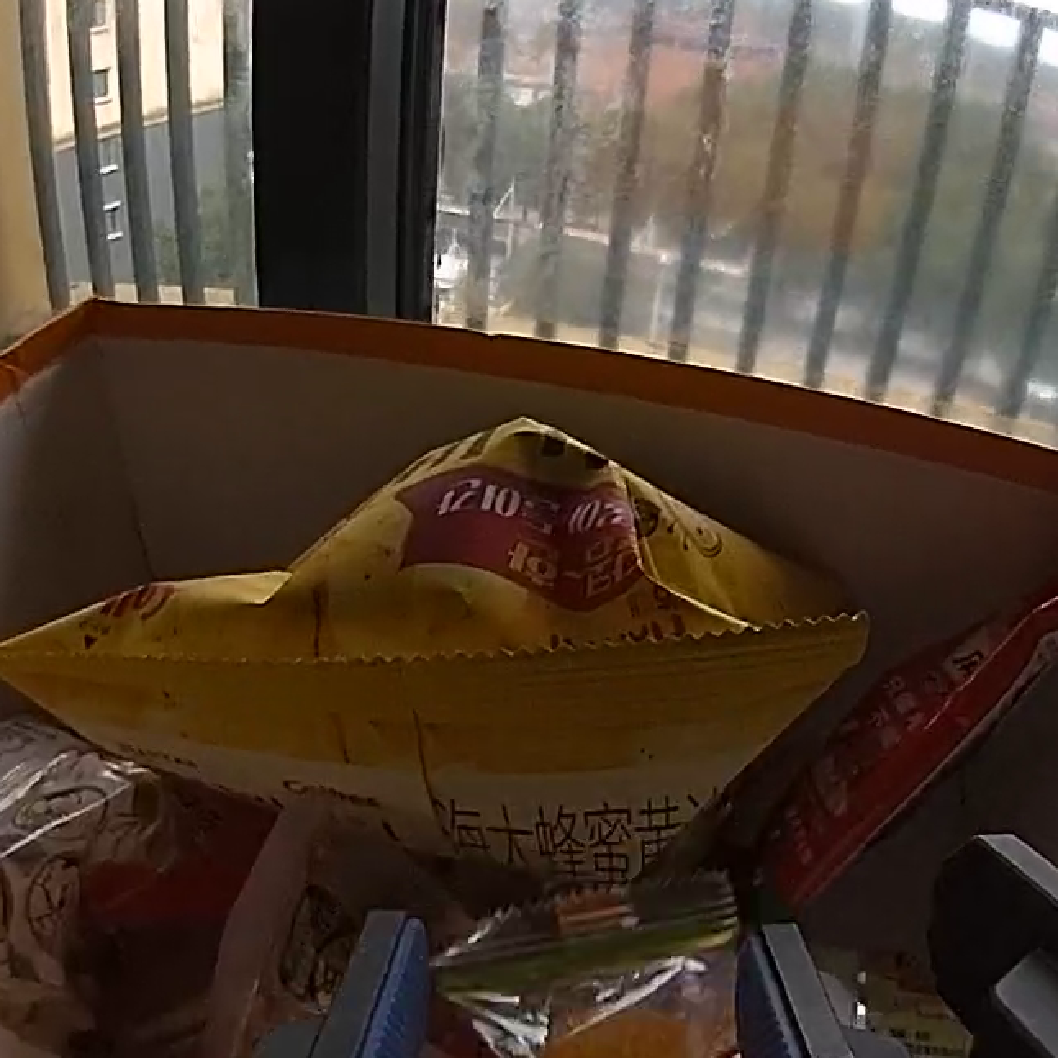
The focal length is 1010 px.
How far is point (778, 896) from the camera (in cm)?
22.1
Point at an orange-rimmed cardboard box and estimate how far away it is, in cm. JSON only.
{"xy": [253, 439], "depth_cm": 27.2}
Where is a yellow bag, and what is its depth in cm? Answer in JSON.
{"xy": [534, 660], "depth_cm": 14.9}
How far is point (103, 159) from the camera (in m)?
1.846
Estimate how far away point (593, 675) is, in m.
0.150
